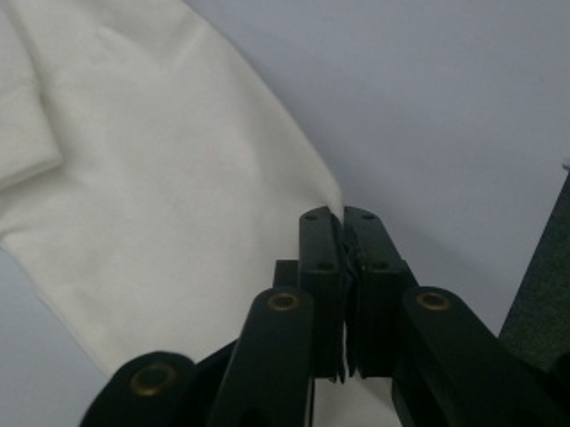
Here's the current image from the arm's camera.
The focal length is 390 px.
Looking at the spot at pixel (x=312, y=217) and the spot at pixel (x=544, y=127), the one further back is the spot at pixel (x=544, y=127).
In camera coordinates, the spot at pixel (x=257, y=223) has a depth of 14.1 centimeters.
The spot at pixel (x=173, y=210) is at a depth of 14.3 centimeters.
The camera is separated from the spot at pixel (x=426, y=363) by 6.0 centimeters.
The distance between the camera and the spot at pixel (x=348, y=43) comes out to 16.6 centimeters.
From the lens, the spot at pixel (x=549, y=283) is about 79.3 centimeters away.
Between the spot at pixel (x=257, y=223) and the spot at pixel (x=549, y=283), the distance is 88.1 centimeters.
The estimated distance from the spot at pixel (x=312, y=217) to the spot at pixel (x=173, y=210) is 5.8 centimeters.
